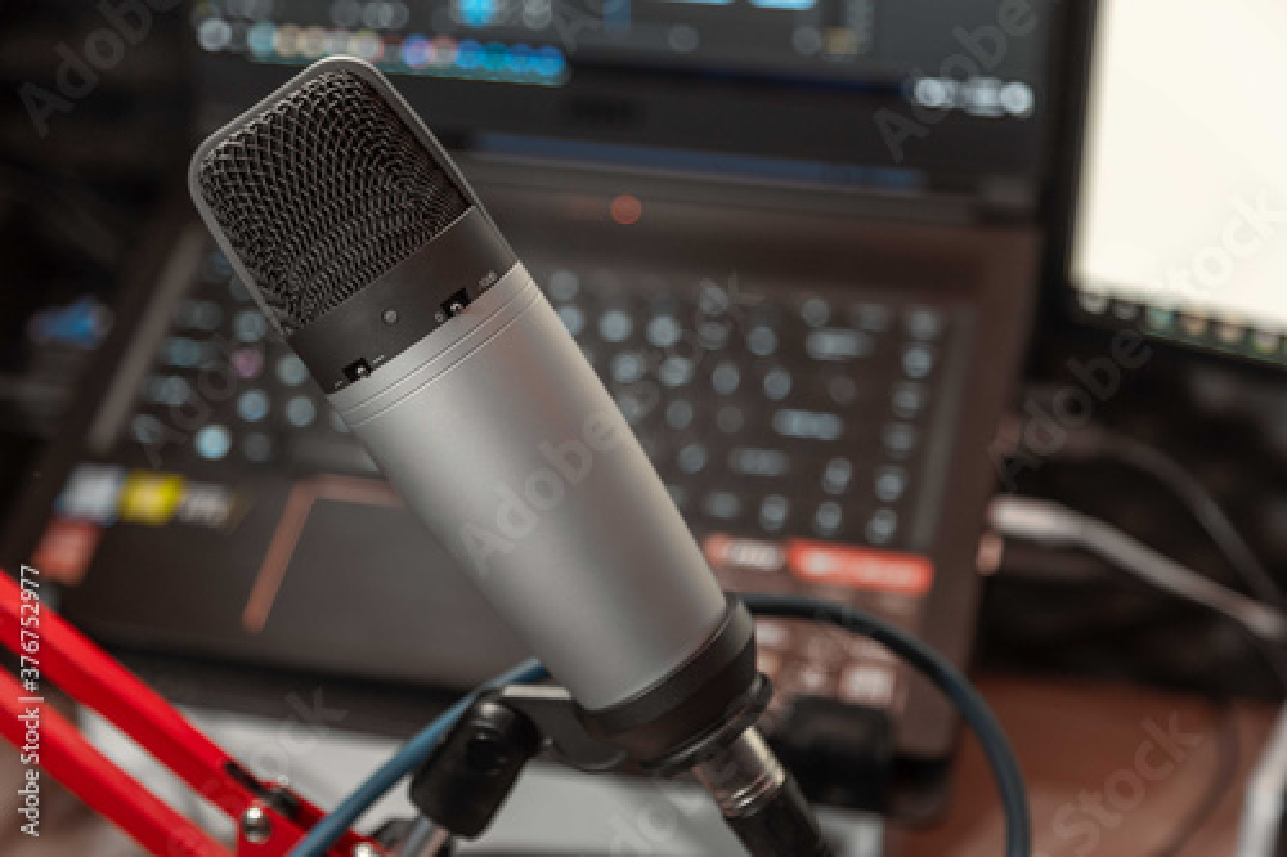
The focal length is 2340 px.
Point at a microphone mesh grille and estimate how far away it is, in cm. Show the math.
Location: (325, 196)
Opposite edges: (232, 245), (420, 145)
Span in pixels = sqrt((420 - 232)**2 + (245 - 145)**2) = 213 px
True span ~ 4.9 cm
Distance from the camera = focal length * true span / span in pixels = 2340 * 4.9 / 213 = 53.8 cm
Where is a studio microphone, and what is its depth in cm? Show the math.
Location: (492, 423)
Opposite edges: (261, 106), (794, 840)
Span in pixels = sqrt((794 - 261)**2 + (840 - 106)**2) = 907 px
True span ~ 20.9 cm
Distance from the camera = focal length * true span / span in pixels = 2340 * 20.9 / 907 = 53.9 cm
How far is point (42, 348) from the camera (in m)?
1.008
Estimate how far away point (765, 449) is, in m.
0.859
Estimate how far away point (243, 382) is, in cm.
89.2
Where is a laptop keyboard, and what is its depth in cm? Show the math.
Location: (670, 379)
Opposite edges: (145, 379), (933, 410)
Span in pixels = sqrt((933 - 145)**2 + (410 - 379)**2) = 789 px
True span ~ 29.5 cm
Distance from the camera = focal length * true span / span in pixels = 2340 * 29.5 / 789 = 87.5 cm
